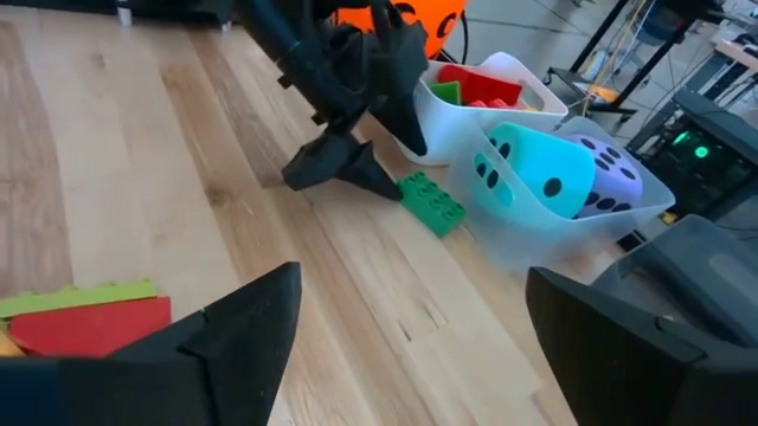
**Question:** Hey, the gripper's getting a bit close to the teal die seen at [551, 163] — which way should it scoot sideways to line up?
**Answer:** right

**Question:** Based on the photo, which is closer to the gripper's fingertips: the green brick seen at [438, 211] or the purple die seen at [617, 188]?
**Answer:** the green brick

